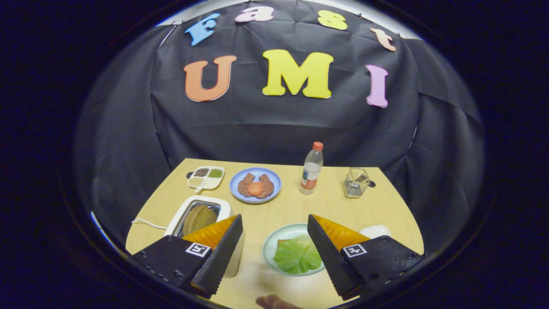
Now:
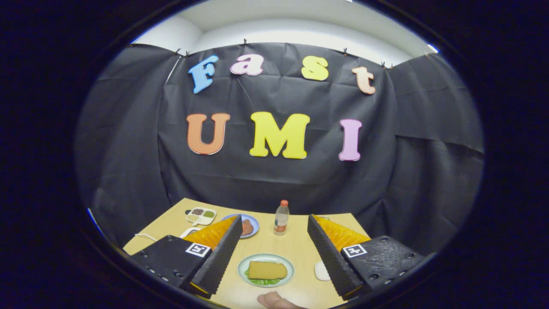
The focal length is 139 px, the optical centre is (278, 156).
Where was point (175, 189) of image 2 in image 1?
[174, 150]
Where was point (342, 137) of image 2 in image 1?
[369, 81]
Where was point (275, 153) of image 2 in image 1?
[294, 91]
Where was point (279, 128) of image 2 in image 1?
[298, 64]
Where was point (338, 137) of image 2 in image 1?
[364, 81]
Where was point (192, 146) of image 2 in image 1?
[191, 95]
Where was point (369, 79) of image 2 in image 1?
[389, 39]
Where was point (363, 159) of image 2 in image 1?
[389, 109]
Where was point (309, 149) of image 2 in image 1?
[333, 89]
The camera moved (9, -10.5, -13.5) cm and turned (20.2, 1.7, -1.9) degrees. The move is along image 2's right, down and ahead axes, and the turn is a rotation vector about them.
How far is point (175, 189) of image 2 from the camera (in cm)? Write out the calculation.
Match in image 1: (174, 150)
Lens distortion: too large to triangulate
Depth by eye ≈ 81.5 cm
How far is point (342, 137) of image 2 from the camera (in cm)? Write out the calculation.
Match in image 1: (369, 81)
Lens distortion: too large to triangulate
Depth by eye ≈ 80.8 cm
